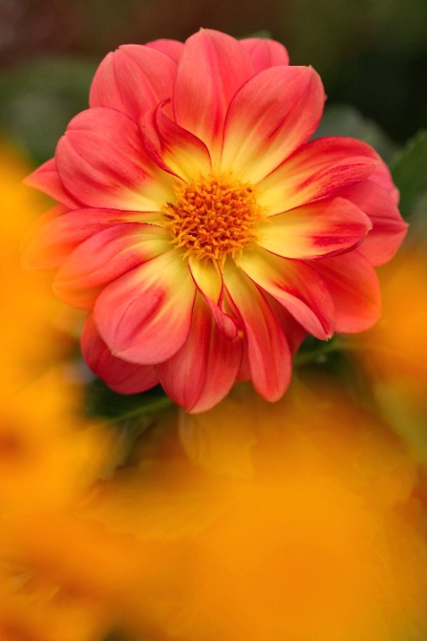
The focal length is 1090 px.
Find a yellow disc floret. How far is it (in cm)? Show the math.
Pixel: (213, 217)
Endpoints: (166, 228), (258, 206)
Span in the image = √((258 - 166)² + (228 - 206)²) = 95 px
Physical span ≈ 2.4 cm
Distance = focal length · physical span / span in the image = 1090 · 2.4 / 95 = 27.5 cm
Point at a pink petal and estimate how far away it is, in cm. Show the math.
Pixel: (260, 336)
Endpoints: (229, 263), (281, 395)
Span in the image = √((281 - 229)² + (395 - 263)²) = 142 px
Physical span ≈ 3.4 cm
Distance = focal length · physical span / span in the image = 1090 · 3.4 / 142 = 26.1 cm
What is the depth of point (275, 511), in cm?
27.8
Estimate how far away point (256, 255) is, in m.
0.280
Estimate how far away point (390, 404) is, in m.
0.301
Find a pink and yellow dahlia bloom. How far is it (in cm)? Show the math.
Pixel: (211, 219)
Endpoints: (184, 43), (227, 393)
Span in the image = √((227 - 184)² + (393 - 43)²) = 353 px
Physical span ≈ 8.6 cm
Distance = focal length · physical span / span in the image = 1090 · 8.6 / 353 = 26.6 cm
